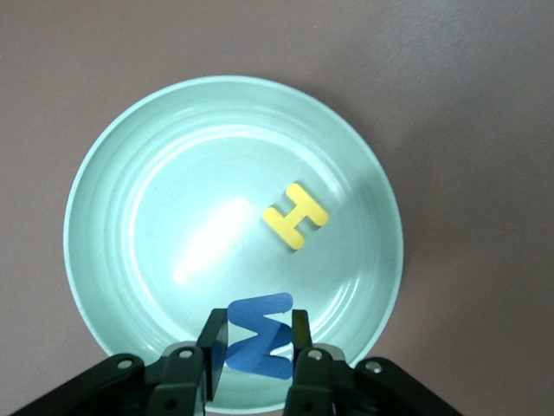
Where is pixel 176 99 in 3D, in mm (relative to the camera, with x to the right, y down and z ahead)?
(-59, -64, 192)

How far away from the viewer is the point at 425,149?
0.205 metres

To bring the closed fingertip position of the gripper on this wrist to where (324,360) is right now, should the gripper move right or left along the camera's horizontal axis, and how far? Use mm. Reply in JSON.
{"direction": "right", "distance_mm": 26}

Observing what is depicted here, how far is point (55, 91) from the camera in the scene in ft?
0.723

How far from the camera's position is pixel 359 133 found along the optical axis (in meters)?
0.207

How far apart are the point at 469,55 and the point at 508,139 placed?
0.180 ft

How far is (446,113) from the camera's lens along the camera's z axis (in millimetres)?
202

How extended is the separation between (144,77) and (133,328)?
0.535 ft

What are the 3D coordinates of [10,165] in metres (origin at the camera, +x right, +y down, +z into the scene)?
(-0.185, -0.032, 0.229)

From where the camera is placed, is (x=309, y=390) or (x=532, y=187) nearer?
(x=309, y=390)

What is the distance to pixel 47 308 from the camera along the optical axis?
0.238 meters

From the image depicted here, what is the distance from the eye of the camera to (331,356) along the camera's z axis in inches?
4.77

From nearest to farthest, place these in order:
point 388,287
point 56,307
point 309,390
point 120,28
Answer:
1. point 309,390
2. point 388,287
3. point 120,28
4. point 56,307

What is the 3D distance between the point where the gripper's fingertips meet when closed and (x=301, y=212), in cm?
7.6

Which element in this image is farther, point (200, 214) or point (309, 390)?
point (200, 214)

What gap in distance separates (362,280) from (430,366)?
0.078 metres

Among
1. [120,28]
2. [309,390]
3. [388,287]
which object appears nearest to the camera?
[309,390]

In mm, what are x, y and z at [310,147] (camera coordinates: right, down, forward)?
(18, -38, 202)

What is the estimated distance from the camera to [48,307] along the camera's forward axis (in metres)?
0.238

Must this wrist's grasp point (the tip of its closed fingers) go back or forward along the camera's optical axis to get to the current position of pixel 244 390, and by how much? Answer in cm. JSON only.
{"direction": "forward", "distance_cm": 5.1}

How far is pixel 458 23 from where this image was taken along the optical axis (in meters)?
0.195

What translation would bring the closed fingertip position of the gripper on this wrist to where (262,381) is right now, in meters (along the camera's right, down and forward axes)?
(-0.001, 0.048, 0.052)

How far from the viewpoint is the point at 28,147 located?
0.742 feet

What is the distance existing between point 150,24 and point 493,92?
21.5 centimetres

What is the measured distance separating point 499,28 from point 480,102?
0.043 m

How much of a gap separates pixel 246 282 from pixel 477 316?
150 millimetres
